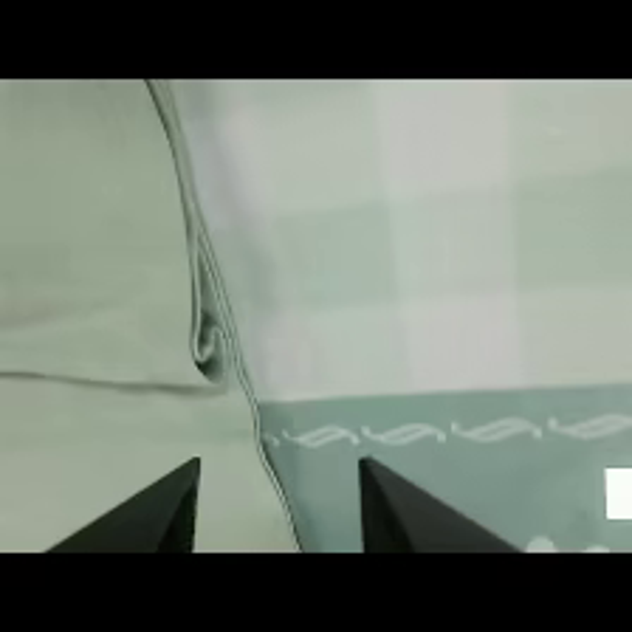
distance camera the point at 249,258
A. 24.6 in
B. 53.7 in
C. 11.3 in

C

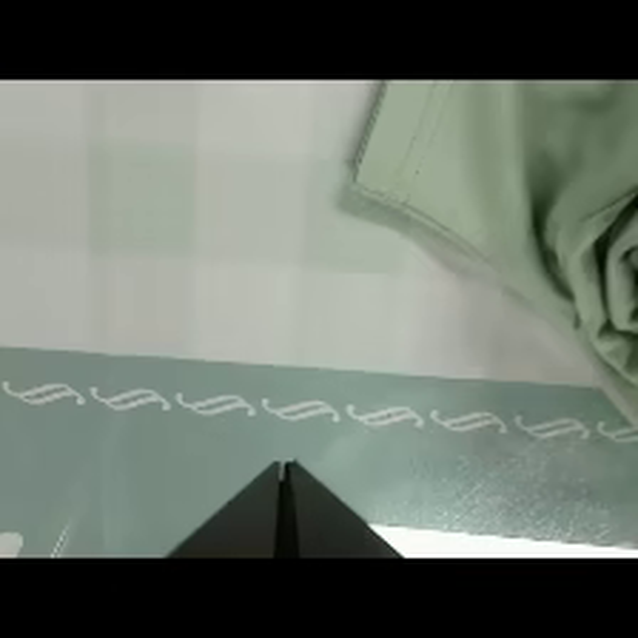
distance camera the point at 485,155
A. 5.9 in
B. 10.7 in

B

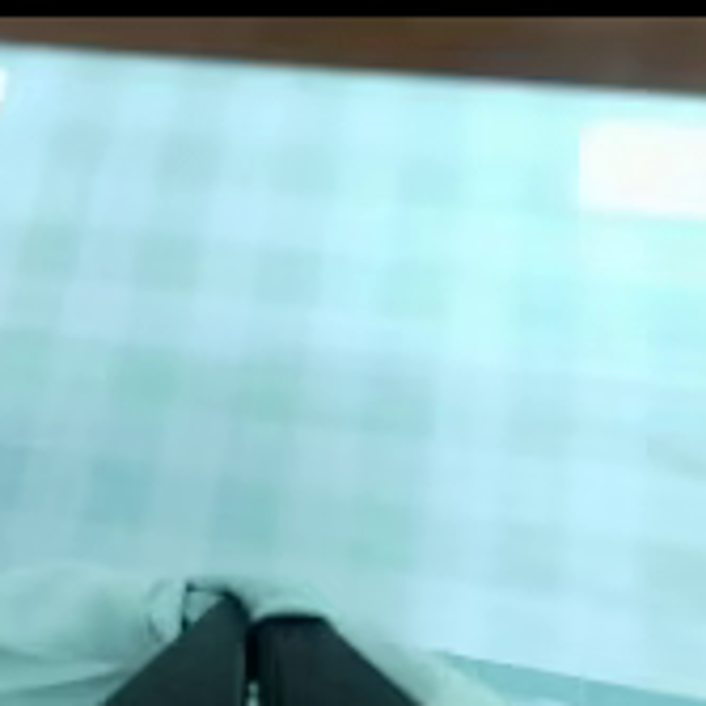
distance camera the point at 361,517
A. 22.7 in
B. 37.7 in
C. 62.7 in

A

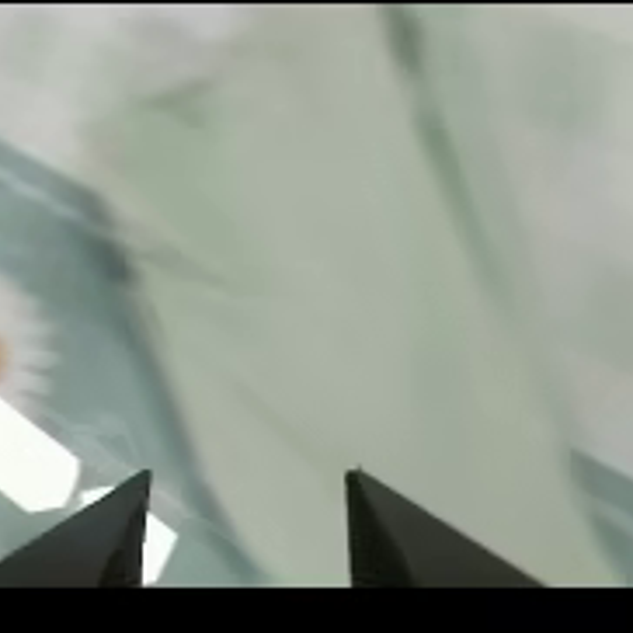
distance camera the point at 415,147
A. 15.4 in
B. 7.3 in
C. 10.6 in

A

